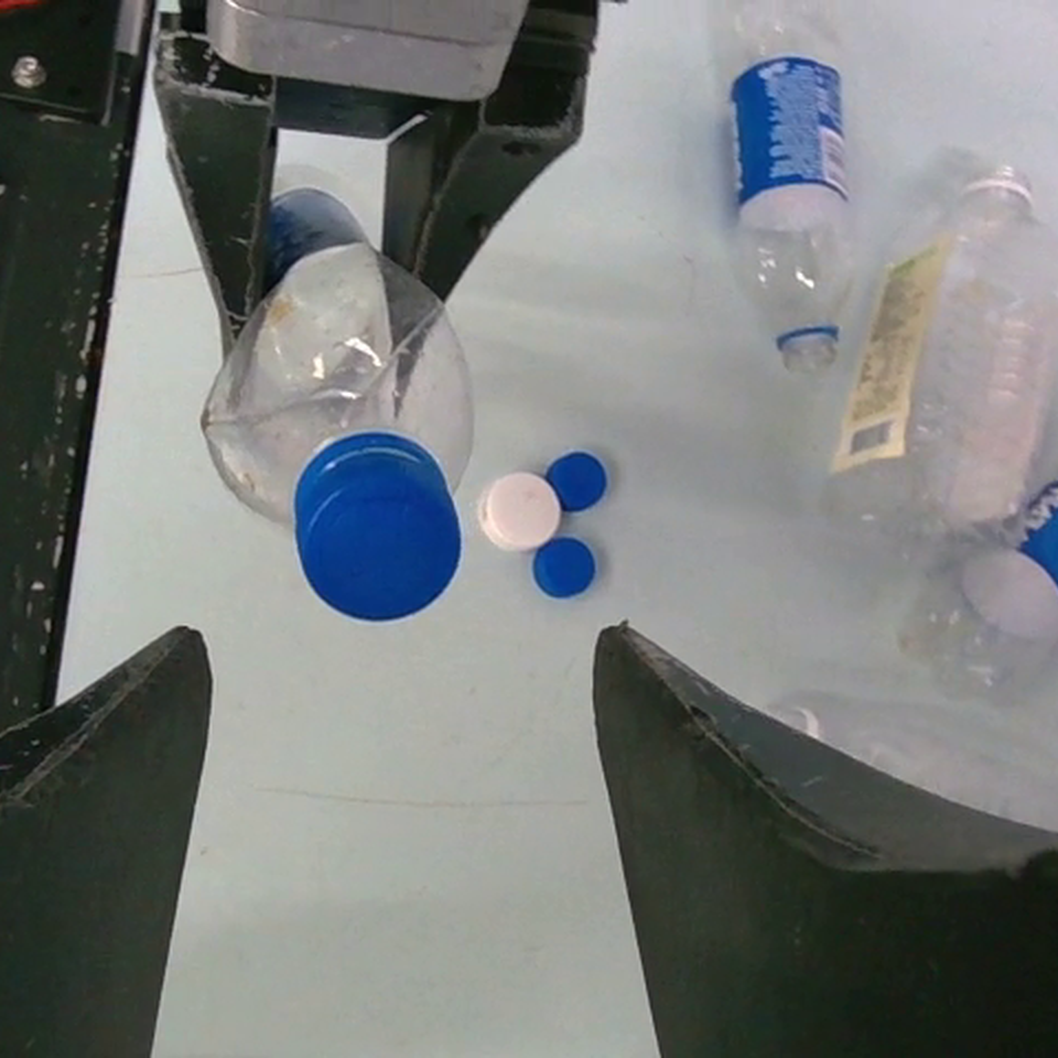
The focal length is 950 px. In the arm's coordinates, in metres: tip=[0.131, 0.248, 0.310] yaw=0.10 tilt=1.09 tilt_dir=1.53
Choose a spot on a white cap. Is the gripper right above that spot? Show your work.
White cap: at (521, 512)
Spot straight below the gripper: (241, 691)
Gap right in the picture ≈ 0.136 m
Gap up in the picture ≈ 0.088 m
Picture right, in the arm's axes = (cos(yaw), sin(yaw)) = (cos(0.10), sin(0.10)) = (0.995, 0.100)
Picture up, in the arm's axes = (-sin(yaw), cos(yaw)) = (-0.100, 0.995)
Move = gap right × picture right + gap up × picture up = 0.136 × (0.995, 0.100) + 0.088 × (-0.100, 0.995) = (0.127, 0.101) m
New position = tip + move = (0.131, 0.248) + (0.127, 0.101) = (0.258, 0.349) m
Distance to move = √(0.127² + 0.101²) = 0.162 m
Lined up (within 0.02 m)? 0.162 ≥ 0.02, so no
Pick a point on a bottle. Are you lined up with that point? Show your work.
Bottle: at (338, 402)
Spot straight below the gripper: (241, 691)
Gap right in the picture ≈ 0.000 m
Gap up in the picture ≈ 0.056 m
Picture right, in the arm's axes = (cos(yaw), sin(yaw)) = (cos(0.10), sin(0.10)) = (0.995, 0.100)
Picture up, in the arm's axes = (-sin(yaw), cos(yaw)) = (-0.100, 0.995)
Move = gap right × picture right + gap up × picture up = 0.000 × (0.995, 0.100) + 0.056 × (-0.100, 0.995) = (-0.006, 0.056) m
New position = tip + move = (0.131, 0.248) + (-0.006, 0.056) = (0.125, 0.304) m
Distance to move = √((-0.006)² + 0.056²) = 0.056 m
Lined up (within 0.02 m)? 0.056 ≥ 0.02, so no
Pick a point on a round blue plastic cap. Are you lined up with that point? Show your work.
Round blue plastic cap: at (578, 474)
Spot straight below the gripper: (241, 691)
Gap right in the picture ≈ 0.168 m
Gap up in the picture ≈ 0.110 m
Picture right, in the arm's axes = (cos(yaw), sin(yaw)) = (cos(0.10), sin(0.10)) = (0.995, 0.100)
Picture up, in the arm's axes = (-sin(yaw), cos(yaw)) = (-0.100, 0.995)
Move = gap right × picture right + gap up × picture up = 0.168 × (0.995, 0.100) + 0.110 × (-0.100, 0.995) = (0.156, 0.126) m
New position = tip + move = (0.131, 0.248) + (0.156, 0.126) = (0.287, 0.374) m
Distance to move = √(0.156² + 0.126²) = 0.201 m
Lined up (within 0.02 m)? 0.201 ≥ 0.02, so no
